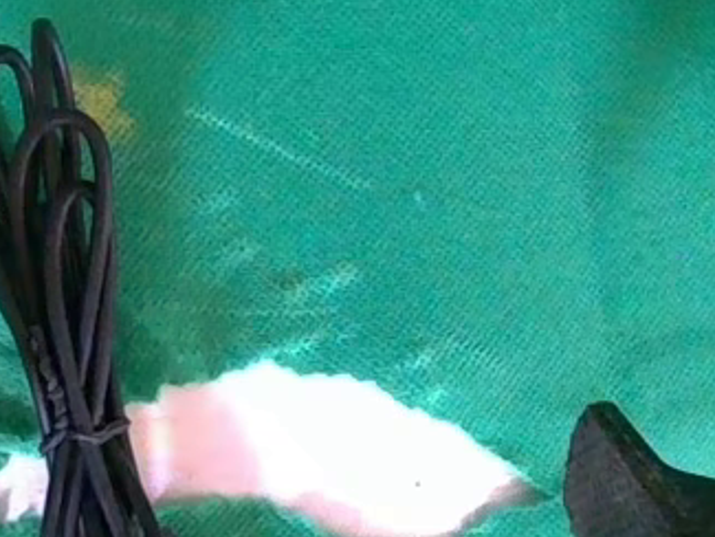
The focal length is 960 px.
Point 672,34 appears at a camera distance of twenty-one centimetres.
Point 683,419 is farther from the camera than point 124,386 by four centimetres.
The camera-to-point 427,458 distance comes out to nineteen centimetres.
